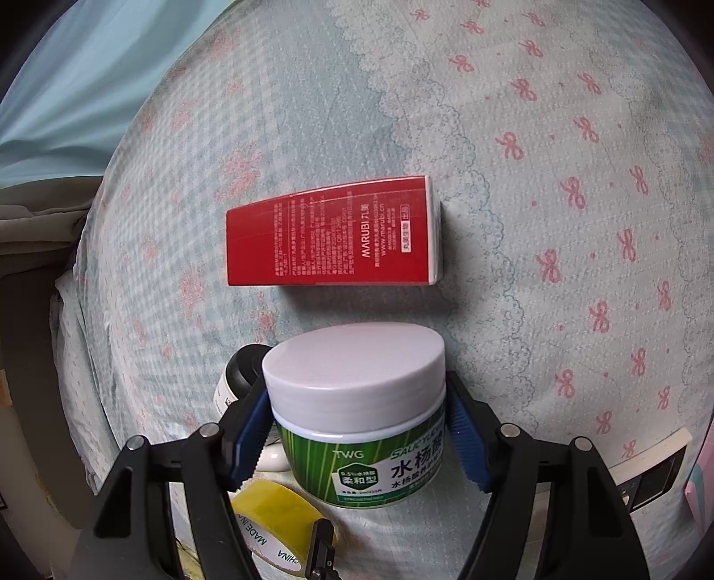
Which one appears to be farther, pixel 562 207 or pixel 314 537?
pixel 314 537

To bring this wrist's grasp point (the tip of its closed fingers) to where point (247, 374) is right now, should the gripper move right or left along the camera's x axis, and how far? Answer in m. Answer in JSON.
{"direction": "left", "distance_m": 0.063}

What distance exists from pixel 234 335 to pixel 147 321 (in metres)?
0.179

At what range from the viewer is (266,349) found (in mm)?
168

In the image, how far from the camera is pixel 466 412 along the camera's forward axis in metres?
0.083

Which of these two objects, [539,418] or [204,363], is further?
[204,363]

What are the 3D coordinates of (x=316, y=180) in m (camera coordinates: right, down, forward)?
(-0.024, -0.073, 0.148)

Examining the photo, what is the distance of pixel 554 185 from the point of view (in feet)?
0.318

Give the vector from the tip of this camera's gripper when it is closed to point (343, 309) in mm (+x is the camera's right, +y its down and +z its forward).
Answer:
(-10, -34, 24)

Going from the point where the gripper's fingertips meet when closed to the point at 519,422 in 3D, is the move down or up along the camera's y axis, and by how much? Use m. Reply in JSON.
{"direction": "down", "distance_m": 0.027}

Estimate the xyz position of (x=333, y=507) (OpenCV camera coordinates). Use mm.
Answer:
(-20, 167, 179)

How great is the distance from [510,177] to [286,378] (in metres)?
0.129

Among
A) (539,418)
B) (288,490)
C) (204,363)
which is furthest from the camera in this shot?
(204,363)

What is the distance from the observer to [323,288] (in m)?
0.157

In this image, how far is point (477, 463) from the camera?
0.067 meters

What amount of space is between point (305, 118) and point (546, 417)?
0.747ft

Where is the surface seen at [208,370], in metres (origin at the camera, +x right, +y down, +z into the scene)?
(-0.134, 0.059, 0.214)

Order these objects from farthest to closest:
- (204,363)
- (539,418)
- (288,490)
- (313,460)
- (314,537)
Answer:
(204,363) > (288,490) > (314,537) > (539,418) > (313,460)

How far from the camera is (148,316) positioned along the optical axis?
0.260 metres

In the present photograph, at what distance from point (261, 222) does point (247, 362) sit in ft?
0.265

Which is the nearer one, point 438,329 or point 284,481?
point 438,329

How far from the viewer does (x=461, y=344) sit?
5.10 inches

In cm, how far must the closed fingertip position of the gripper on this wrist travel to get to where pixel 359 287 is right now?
4.9

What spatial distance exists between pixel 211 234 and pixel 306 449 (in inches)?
7.09

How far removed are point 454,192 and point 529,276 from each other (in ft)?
0.178

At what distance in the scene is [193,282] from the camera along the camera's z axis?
0.206 m

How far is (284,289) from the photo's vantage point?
169mm
